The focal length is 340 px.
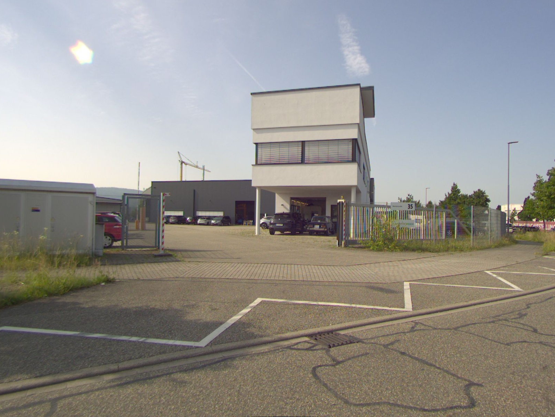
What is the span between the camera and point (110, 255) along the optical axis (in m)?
11.2

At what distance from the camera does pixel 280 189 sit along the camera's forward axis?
3053cm

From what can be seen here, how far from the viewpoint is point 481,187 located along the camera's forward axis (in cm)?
4406

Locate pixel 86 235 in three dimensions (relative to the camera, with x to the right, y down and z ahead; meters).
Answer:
(-5.92, 0.81, 10.70)

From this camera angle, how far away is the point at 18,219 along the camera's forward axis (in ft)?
32.6

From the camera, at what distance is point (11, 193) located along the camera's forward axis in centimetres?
984

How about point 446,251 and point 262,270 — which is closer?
point 262,270

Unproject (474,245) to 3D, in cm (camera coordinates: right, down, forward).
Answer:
(958, 174, 1645)

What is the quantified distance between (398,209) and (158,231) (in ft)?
39.3

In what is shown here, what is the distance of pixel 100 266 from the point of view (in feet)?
29.9

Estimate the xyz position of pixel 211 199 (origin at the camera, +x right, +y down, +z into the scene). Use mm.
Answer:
(-12905, -1624, 67493)

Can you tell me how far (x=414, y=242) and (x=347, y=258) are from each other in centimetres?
563

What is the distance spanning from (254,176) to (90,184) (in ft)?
48.9

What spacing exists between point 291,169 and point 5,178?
16957 millimetres

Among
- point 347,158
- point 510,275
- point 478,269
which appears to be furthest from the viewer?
point 347,158

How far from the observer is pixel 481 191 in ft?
144

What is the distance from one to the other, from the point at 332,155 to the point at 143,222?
14.0m

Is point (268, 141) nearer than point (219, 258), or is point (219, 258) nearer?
point (219, 258)

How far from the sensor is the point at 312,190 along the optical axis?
1178 inches

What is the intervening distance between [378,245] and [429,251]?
6.73ft

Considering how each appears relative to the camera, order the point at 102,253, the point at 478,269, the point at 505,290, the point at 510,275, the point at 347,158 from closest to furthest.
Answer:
1. the point at 505,290
2. the point at 510,275
3. the point at 478,269
4. the point at 102,253
5. the point at 347,158

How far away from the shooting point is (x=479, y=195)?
1712 inches

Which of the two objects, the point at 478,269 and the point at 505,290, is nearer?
the point at 505,290
